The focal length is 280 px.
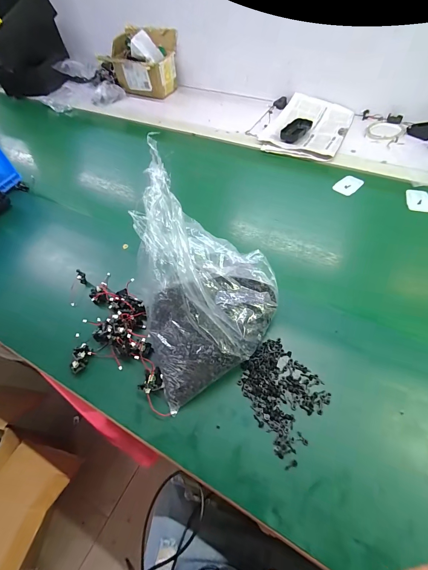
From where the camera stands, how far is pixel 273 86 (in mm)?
882

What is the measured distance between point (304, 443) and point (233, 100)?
101.7 cm

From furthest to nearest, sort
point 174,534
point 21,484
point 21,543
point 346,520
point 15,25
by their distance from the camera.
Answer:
point 15,25, point 21,484, point 21,543, point 174,534, point 346,520

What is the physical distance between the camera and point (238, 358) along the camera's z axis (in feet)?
1.244

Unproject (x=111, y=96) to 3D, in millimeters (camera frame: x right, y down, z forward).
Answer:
(-360, -663, 978)

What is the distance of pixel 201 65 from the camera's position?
982 mm

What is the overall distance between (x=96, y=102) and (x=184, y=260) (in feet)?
3.179

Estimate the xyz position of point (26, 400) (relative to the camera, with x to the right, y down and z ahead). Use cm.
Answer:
(-69.2, 42.5, 102.8)

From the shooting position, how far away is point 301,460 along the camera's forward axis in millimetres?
336

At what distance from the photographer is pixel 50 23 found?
3.210 feet

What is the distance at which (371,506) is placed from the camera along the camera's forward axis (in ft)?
1.022

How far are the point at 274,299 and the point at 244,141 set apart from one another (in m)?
0.536

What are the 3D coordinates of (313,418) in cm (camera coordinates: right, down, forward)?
(12.9, 17.3, 36.0)

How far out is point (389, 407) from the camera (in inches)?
14.00

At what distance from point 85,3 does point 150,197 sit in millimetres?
1137

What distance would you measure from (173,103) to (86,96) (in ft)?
1.093

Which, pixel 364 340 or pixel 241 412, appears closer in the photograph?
pixel 241 412

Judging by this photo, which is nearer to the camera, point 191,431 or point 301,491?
point 301,491

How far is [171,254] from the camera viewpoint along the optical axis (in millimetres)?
332

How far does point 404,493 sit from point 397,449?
4.3 centimetres

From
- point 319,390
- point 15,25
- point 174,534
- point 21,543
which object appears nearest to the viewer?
point 319,390

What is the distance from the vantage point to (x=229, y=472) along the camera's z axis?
340 millimetres
